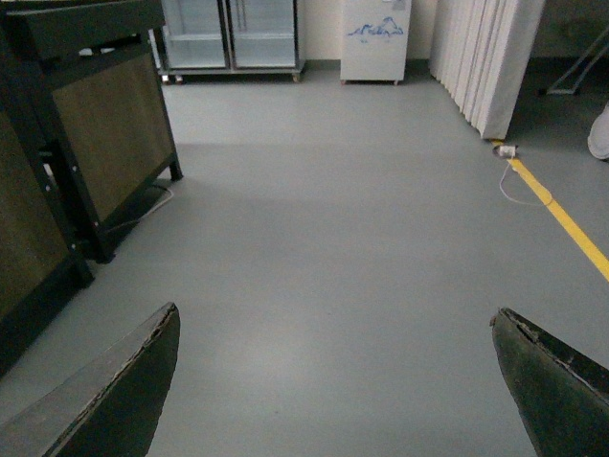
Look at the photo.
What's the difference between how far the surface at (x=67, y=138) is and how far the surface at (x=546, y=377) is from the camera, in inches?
38.5
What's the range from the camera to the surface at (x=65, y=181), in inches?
42.5
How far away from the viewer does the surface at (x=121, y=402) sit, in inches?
2.8
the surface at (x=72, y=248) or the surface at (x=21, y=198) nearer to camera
surface at (x=21, y=198)
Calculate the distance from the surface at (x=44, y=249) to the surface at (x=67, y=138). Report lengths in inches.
12.4
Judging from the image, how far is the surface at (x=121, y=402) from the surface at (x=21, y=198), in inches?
42.4
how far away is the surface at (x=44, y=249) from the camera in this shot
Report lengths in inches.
39.2
